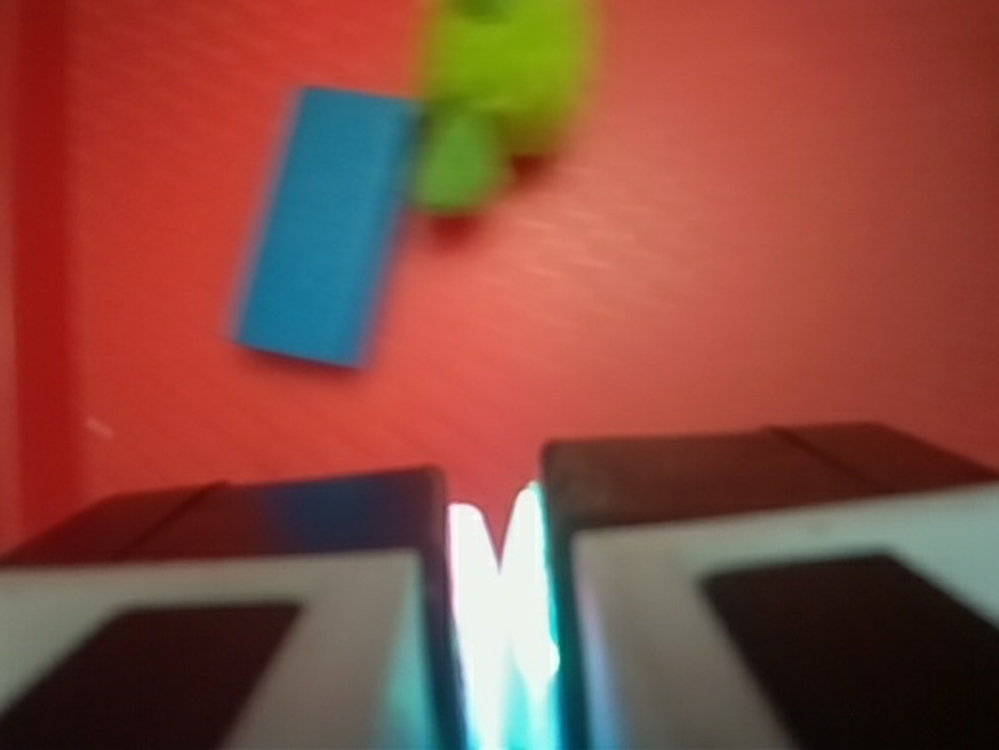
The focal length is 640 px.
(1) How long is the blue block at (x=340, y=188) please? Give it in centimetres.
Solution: 6.1 centimetres.
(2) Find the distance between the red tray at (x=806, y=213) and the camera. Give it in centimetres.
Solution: 15.8 centimetres.
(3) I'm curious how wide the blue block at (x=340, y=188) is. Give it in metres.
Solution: 0.028 metres.
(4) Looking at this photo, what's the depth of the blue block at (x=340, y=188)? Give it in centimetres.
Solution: 14.2 centimetres.
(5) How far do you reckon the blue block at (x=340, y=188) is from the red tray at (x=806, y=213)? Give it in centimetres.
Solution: 11.5 centimetres.
